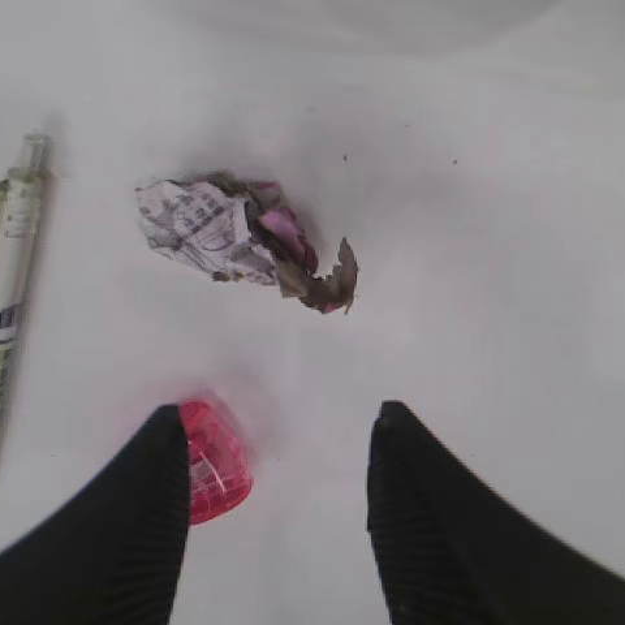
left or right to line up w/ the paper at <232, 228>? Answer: Left.
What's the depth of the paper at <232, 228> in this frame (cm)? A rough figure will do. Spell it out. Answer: Twenty centimetres.
